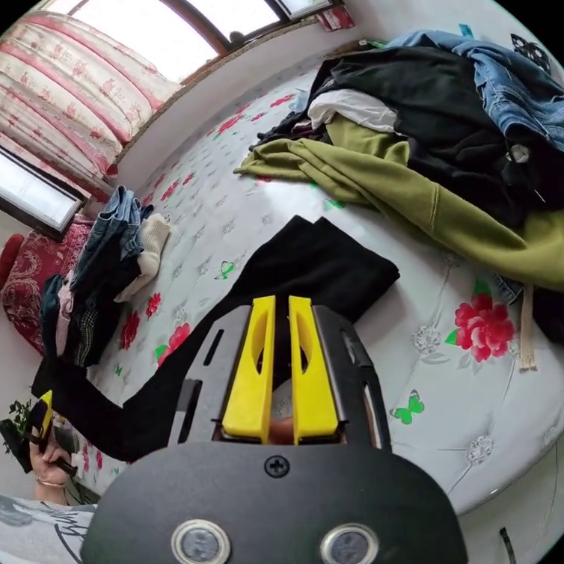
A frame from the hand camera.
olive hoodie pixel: (388, 185)
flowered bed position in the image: (425, 394)
